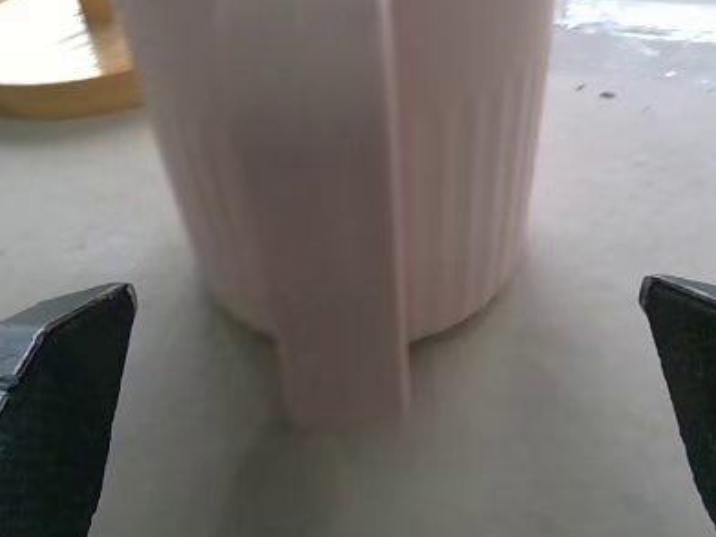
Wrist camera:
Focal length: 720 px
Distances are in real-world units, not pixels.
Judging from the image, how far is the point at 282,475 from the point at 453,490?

It's about 3 centimetres.

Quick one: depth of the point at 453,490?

About 12 centimetres from the camera.

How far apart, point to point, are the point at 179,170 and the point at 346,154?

Around 5 centimetres, point to point.

